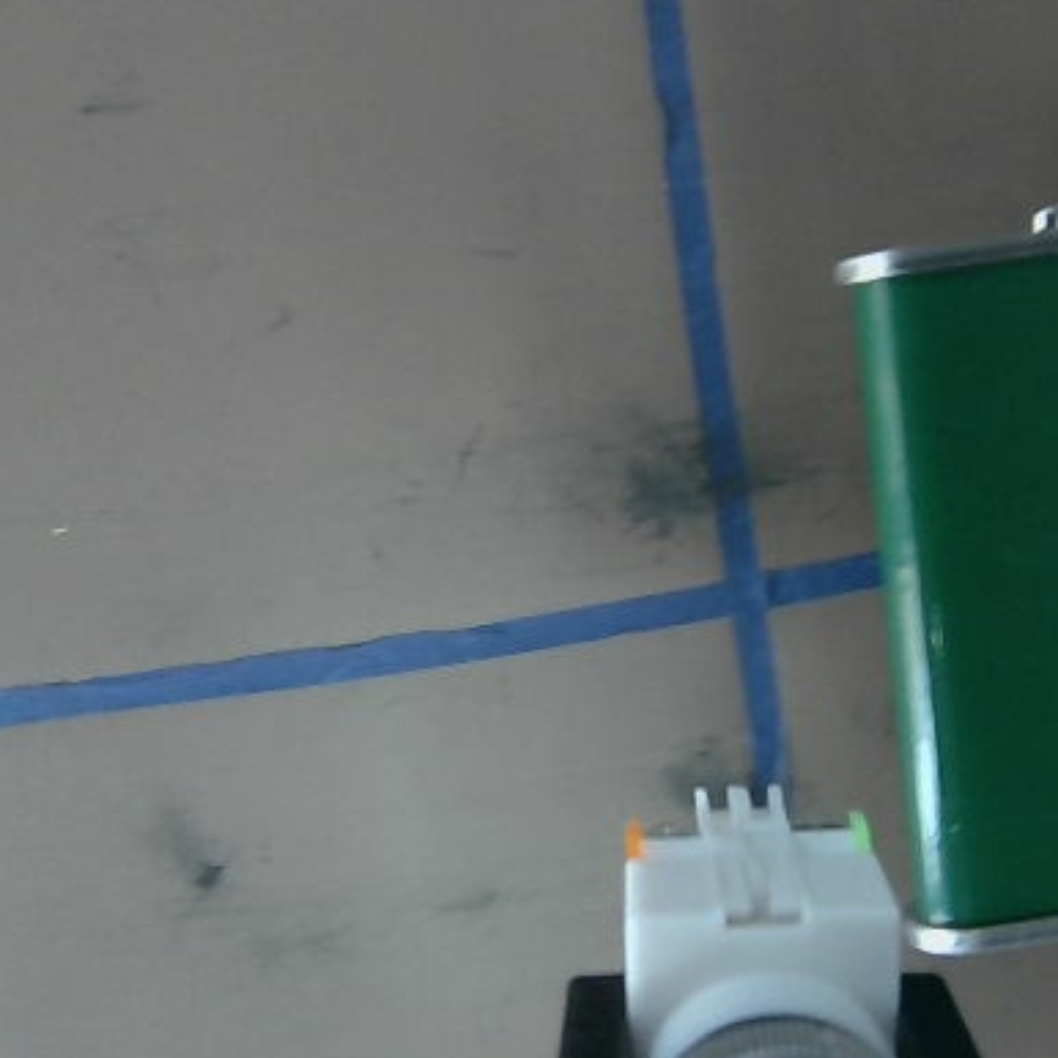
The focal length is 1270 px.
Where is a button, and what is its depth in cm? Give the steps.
Pixel: (763, 1020)
Edges: (631, 1040), (896, 1013)
Span in the image = sqrt((896 - 631)^2 + (1040 - 1013)^2) = 266 px
Physical span ≈ 2.9 cm
Distance = focal length * physical span / span in the image = 1270 * 2.9 / 266 = 13.8 cm
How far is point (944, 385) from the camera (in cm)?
27.8
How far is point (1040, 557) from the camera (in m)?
0.285
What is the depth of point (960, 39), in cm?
33.4
